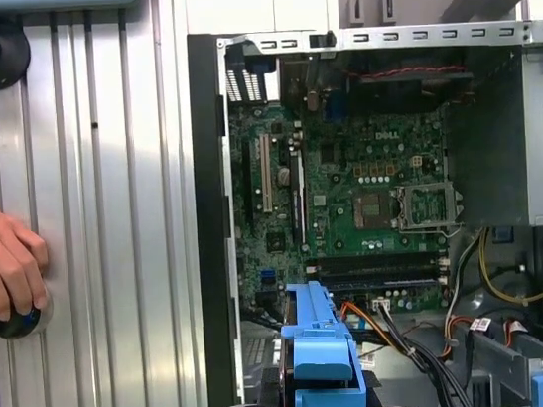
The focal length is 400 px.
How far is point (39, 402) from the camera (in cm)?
46.0
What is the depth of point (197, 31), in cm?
46.0
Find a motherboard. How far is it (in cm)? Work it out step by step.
Position in the image: (344, 203)
Endpoints: (340, 301), (343, 119)
Size in pixels = sqrt((343 - 340)^2 + (301 - 119)^2) = 182 px
Real size ≈ 20.4 cm
Depth = focal length * real size / size in pixels = 400 * 20.4 / 182 = 44.8 cm
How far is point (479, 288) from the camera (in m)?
0.457
